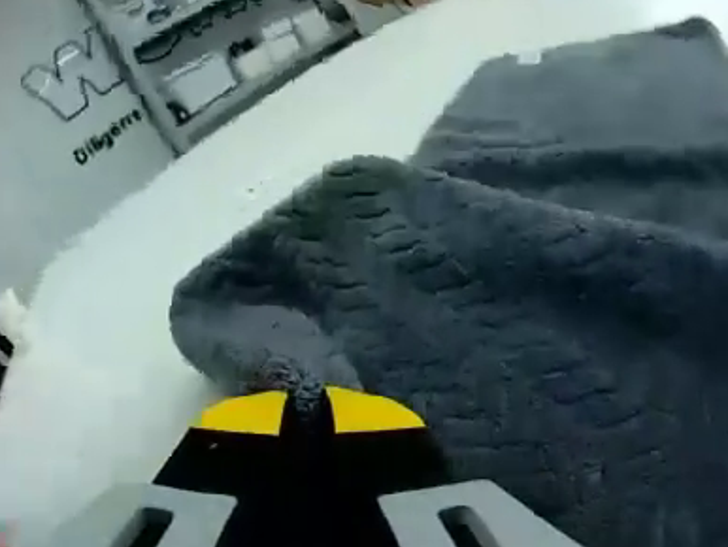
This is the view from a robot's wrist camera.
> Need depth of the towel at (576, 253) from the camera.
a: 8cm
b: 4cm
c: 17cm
c
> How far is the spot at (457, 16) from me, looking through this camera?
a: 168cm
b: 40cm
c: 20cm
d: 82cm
d
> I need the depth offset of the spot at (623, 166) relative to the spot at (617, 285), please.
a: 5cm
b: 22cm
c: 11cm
a
